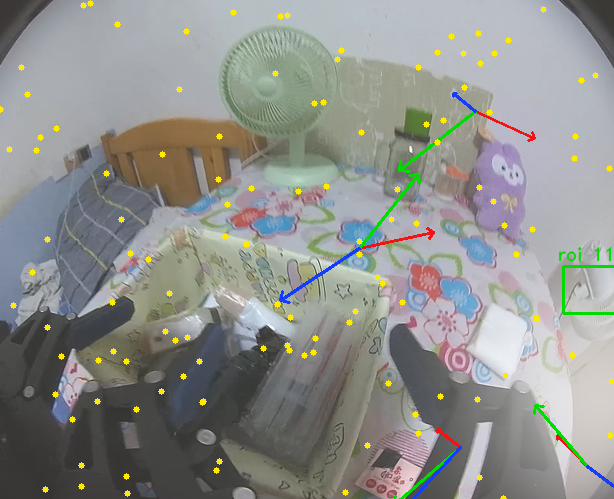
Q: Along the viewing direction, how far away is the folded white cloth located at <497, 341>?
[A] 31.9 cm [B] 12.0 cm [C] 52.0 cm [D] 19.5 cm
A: [D]
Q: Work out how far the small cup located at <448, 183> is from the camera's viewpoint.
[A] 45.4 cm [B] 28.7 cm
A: [A]
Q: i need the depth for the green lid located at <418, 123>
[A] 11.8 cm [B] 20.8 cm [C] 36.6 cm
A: [C]
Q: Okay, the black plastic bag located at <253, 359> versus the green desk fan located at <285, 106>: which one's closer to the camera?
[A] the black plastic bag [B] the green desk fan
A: [A]
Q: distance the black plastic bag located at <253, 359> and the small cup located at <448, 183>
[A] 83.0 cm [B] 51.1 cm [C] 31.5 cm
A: [B]
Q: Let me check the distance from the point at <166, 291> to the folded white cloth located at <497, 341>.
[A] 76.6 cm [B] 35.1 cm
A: [B]
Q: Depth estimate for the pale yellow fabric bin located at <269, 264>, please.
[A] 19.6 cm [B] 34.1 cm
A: [A]
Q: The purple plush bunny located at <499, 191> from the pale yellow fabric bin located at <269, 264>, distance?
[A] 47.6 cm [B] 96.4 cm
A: [A]
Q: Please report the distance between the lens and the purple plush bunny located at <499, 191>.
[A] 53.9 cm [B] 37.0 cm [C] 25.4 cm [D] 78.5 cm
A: [B]
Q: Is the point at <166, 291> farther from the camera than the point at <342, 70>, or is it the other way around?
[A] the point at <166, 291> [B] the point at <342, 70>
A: [B]
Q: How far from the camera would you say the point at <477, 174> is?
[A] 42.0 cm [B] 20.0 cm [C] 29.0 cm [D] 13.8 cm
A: [A]
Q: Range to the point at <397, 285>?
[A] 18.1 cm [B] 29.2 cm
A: [B]
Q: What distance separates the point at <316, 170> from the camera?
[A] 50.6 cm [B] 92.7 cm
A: [A]
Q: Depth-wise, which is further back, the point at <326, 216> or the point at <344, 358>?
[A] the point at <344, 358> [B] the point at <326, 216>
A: [B]
